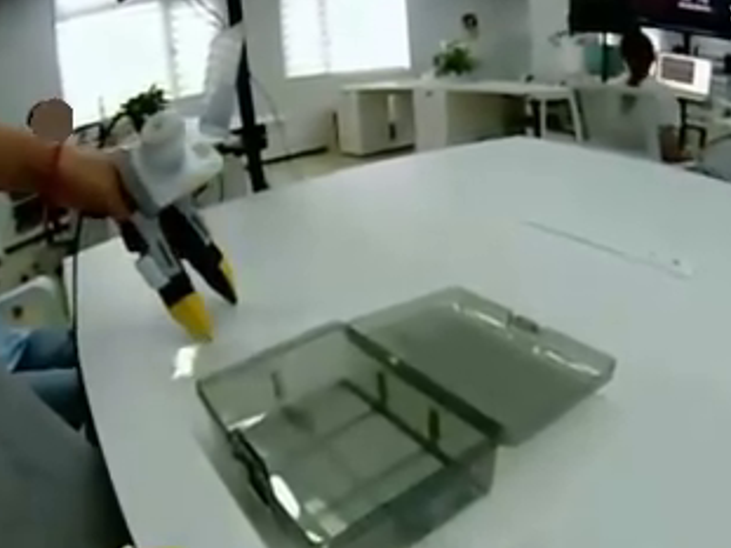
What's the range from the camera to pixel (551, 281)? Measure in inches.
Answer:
19.1 in
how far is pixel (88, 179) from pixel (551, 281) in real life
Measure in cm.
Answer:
44.9 cm
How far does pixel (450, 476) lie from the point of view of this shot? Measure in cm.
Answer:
21.6 cm
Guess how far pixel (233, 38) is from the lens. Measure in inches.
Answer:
36.4 in
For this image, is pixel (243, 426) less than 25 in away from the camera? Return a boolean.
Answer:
true
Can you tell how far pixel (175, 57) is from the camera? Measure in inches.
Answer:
175.8 in
